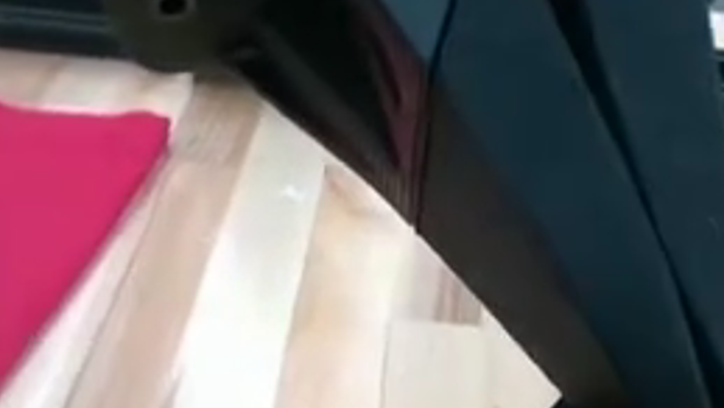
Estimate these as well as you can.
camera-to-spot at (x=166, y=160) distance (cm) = 53.0
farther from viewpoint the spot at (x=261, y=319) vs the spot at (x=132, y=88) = spot at (x=132, y=88)
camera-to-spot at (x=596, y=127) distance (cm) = 7.0
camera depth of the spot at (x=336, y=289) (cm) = 44.8
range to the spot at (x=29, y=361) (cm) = 40.8
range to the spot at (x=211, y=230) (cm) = 48.1
